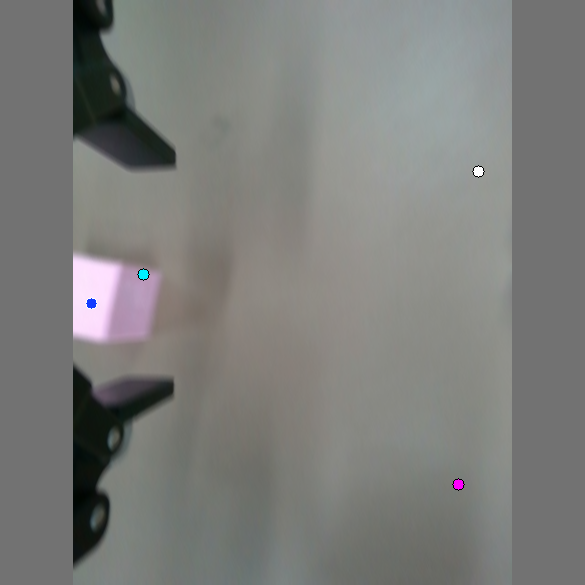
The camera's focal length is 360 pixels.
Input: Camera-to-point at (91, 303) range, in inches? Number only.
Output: 10.3
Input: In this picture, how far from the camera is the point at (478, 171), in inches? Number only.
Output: 10.7
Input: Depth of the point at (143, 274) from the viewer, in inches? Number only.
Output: 11.4
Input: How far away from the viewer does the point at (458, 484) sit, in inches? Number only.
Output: 10.2
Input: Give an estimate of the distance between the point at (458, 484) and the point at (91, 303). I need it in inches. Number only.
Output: 11.9
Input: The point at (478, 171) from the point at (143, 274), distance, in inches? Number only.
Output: 10.9
